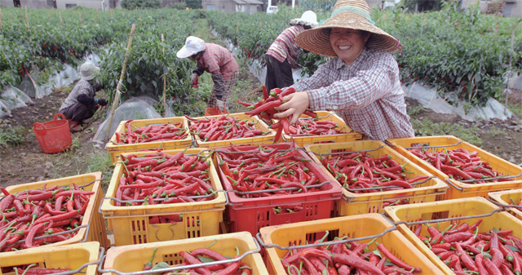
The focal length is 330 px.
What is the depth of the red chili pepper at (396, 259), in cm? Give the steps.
Opposite edges: (377, 245), (419, 272)
Physical span ~ 32.5 cm
Apparent span = sqrt((419 - 377)**2 + (272 - 245)**2) = 50 px
Distance from the camera = focal length * physical span / apparent span = 330 * 32.5 / 50 = 214.5 cm
